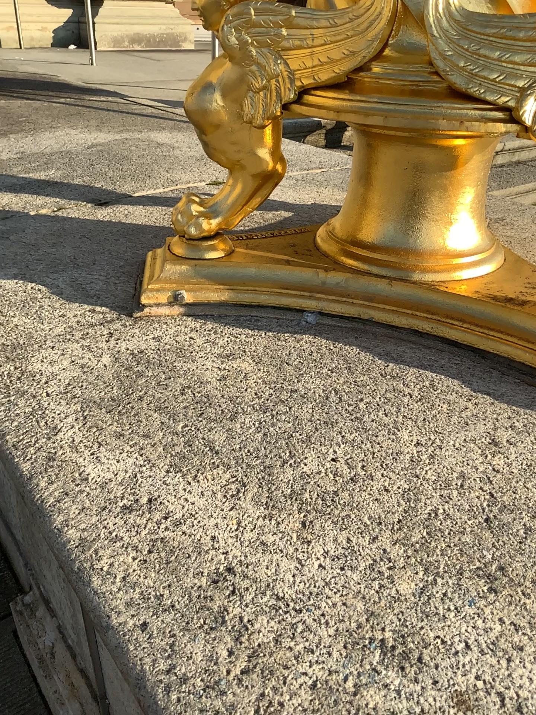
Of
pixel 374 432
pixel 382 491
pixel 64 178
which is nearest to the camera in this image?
pixel 382 491

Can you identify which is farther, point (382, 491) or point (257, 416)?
point (257, 416)

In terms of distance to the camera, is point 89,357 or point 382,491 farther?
point 89,357

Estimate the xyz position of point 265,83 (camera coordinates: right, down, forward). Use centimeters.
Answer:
(0, -36, 81)

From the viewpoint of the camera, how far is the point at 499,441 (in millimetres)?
684

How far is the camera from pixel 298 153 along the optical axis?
2102mm

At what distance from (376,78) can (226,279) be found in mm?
365

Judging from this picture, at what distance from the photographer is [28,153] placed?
73.7 inches

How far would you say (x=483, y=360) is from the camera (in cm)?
83

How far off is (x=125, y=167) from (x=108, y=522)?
1.39 metres

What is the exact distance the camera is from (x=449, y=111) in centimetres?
70

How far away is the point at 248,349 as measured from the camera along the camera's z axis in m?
0.85

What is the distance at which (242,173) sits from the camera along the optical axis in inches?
36.7

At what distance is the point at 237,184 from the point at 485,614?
0.70 metres

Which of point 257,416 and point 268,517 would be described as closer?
point 268,517

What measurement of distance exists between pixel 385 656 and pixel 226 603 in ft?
0.43

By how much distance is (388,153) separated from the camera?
2.94 ft

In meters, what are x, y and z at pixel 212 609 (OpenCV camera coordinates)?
(-0.04, 0.21, 0.49)

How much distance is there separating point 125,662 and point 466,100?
952 mm

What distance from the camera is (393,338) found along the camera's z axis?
2.88ft

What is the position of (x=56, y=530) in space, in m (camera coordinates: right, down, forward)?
(-0.21, 0.18, 0.58)

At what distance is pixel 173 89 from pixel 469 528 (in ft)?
10.9

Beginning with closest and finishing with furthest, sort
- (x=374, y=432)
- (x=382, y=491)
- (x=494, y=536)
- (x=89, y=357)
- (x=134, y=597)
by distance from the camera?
(x=134, y=597), (x=494, y=536), (x=382, y=491), (x=374, y=432), (x=89, y=357)
